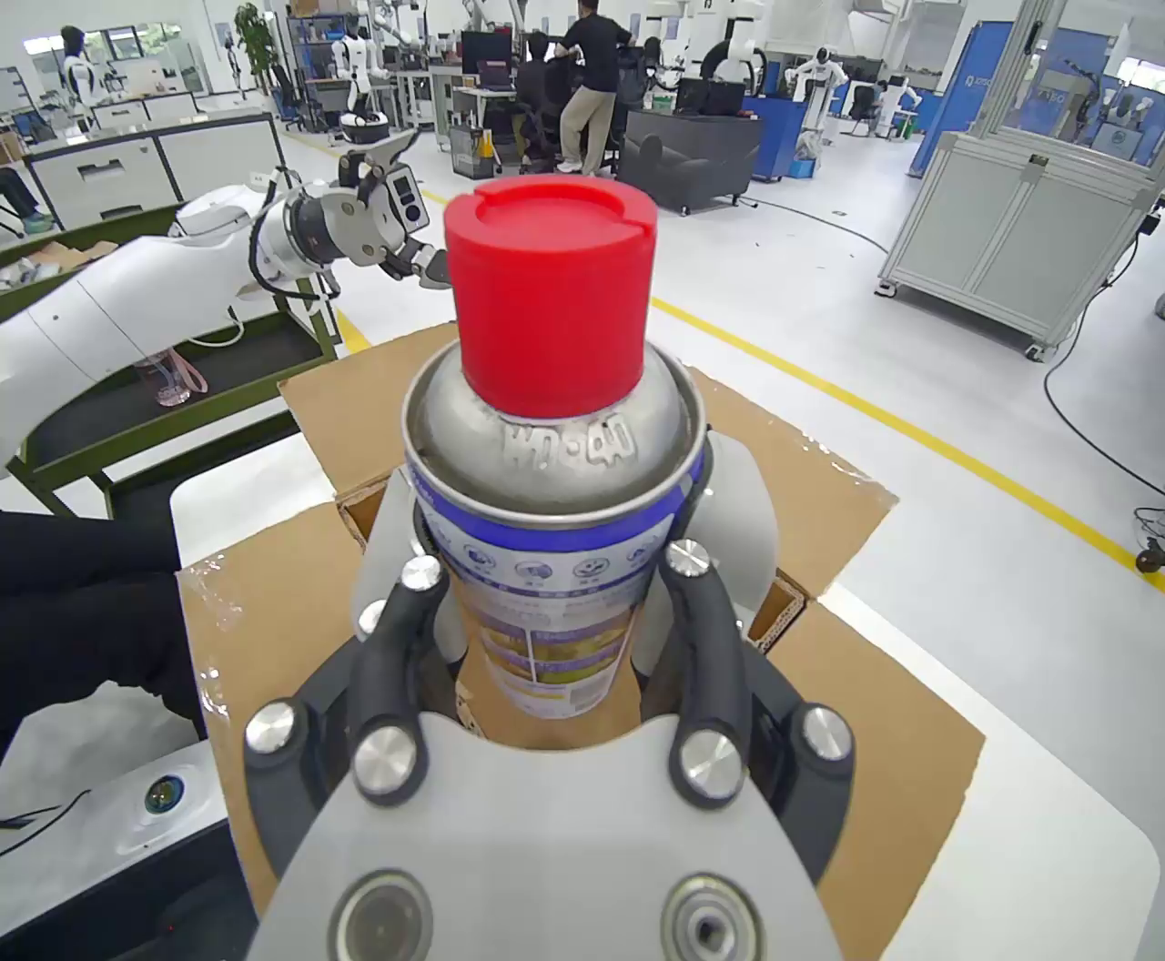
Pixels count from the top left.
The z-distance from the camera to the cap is 59 millimeters.
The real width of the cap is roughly 30 millimeters.
